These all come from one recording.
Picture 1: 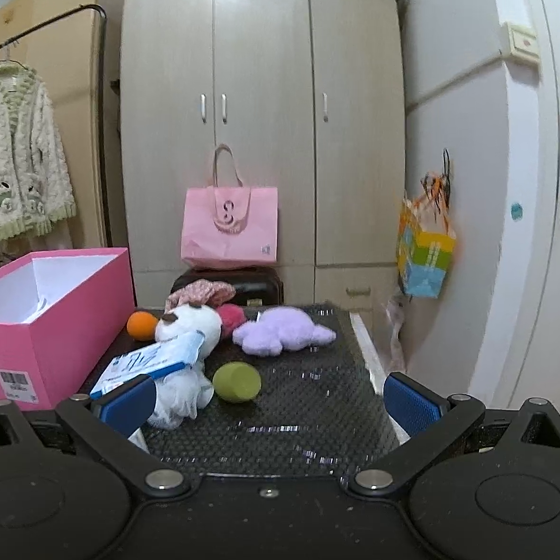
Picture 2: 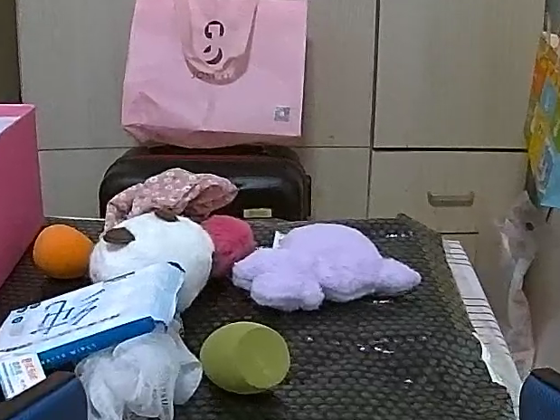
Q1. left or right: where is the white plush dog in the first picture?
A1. left

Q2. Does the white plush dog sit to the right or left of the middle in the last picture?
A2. left

